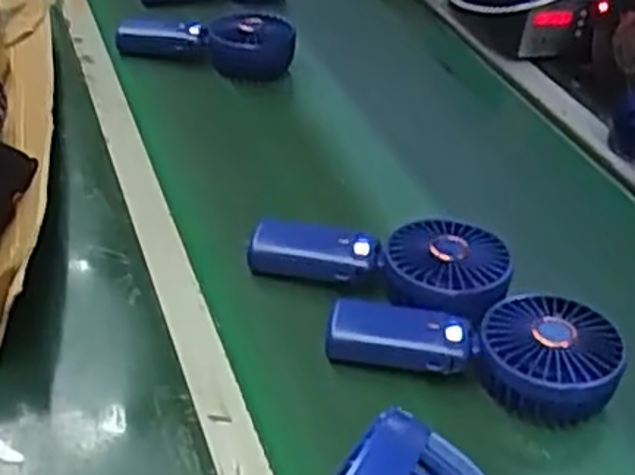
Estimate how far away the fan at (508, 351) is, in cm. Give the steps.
Opposite edges: (338, 299), (620, 383)
Real size: about 19.4 cm
Apparent size = sqrt((620 - 338)^2 + (383 - 299)^2) = 294 px
Focal length: about 900 px
Depth = focal length * real size / apparent size = 900 * 19.4 / 294 = 59.4 cm
